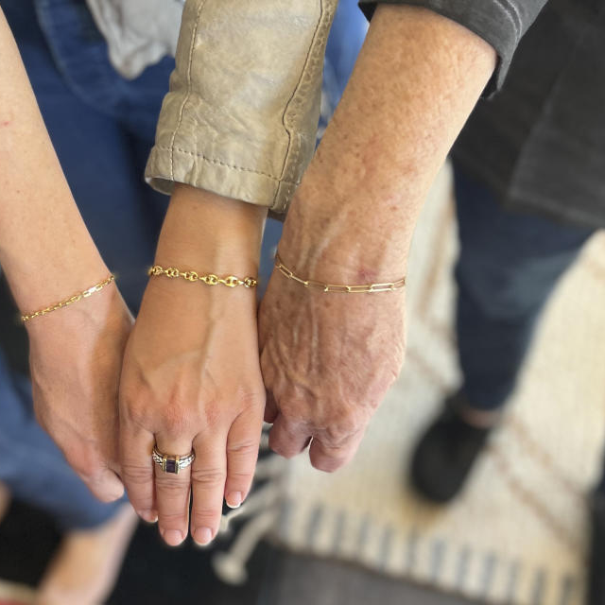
Q1. What's the camera depth reading for the black shoe at <446, 455>? Measure in metres. Leave out the unit.
A1. 1.49

Q2. Set the gripper width for the black shoe at <446, 455>: how wide is it? Measure in metres. Leave out the unit.
A2. 0.09

